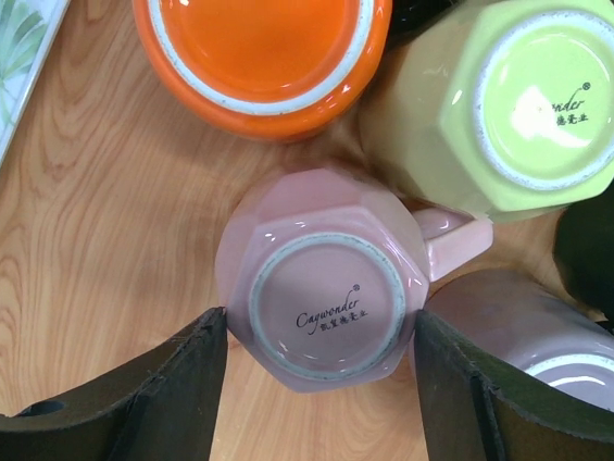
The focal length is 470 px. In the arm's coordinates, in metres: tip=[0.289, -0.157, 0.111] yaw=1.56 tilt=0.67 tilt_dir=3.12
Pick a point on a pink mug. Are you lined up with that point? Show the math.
Pink mug: pixel (330, 260)
Spot straight below the gripper: (320, 320)
Gap right in the picture ~ 0.003 m
Gap up in the picture ~ 0.021 m
Picture right, in the arm's axes = (cos(yaw), sin(yaw)) = (cos(1.56), sin(1.56)) = (0.011, 1.000)
Picture up, in the arm's axes = (-sin(yaw), cos(yaw)) = (-1.000, 0.011)
Move = gap right * picture right + gap up * picture up = 0.003 * (0.011, 1.000) + 0.021 * (-1.000, 0.011) = (-0.021, 0.003) m
New position = tip + move = (0.289, -0.157) + (-0.021, 0.003) = (0.268, -0.154) m
Distance to move = sqrt((-0.021)**2 + 0.003**2) = 0.021 m
Lined up (within 0.02 m)? 0.021 >= 0.02, so no
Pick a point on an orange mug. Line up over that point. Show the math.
Orange mug: pixel (266, 62)
Spot straight below the gripper: (320, 320)
Gap right in the picture ~ -0.018 m
Gap up in the picture ~ 0.080 m
Picture right, in the arm's axes = (cos(yaw), sin(yaw)) = (cos(1.56), sin(1.56)) = (0.011, 1.000)
Picture up, in the arm's axes = (-sin(yaw), cos(yaw)) = (-1.000, 0.011)
Move = gap right * picture right + gap up * picture up = -0.018 * (0.011, 1.000) + 0.080 * (-1.000, 0.011) = (-0.080, -0.017) m
New position = tip + move = (0.289, -0.157) + (-0.080, -0.017) = (0.209, -0.174) m
Distance to move = sqrt((-0.080)**2 + (-0.017)**2) = 0.082 m
Already lined up (within 0.02 m)? 0.082 >= 0.02, so no
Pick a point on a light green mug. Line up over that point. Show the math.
Light green mug: pixel (506, 103)
Spot straight below the gripper: (320, 320)
Gap right in the picture ~ 0.050 m
Gap up in the picture ~ 0.067 m
Picture right, in the arm's axes = (cos(yaw), sin(yaw)) = (cos(1.56), sin(1.56)) = (0.011, 1.000)
Picture up, in the arm's axes = (-sin(yaw), cos(yaw)) = (-1.000, 0.011)
Move = gap right * picture right + gap up * picture up = 0.050 * (0.011, 1.000) + 0.067 * (-1.000, 0.011) = (-0.066, 0.051) m
New position = tip + move = (0.289, -0.157) + (-0.066, 0.051) = (0.223, -0.106) m
Distance to move = sqrt((-0.066)**2 + 0.051**2) = 0.083 m
Already lined up (within 0.02 m)? 0.083 >= 0.02, so no
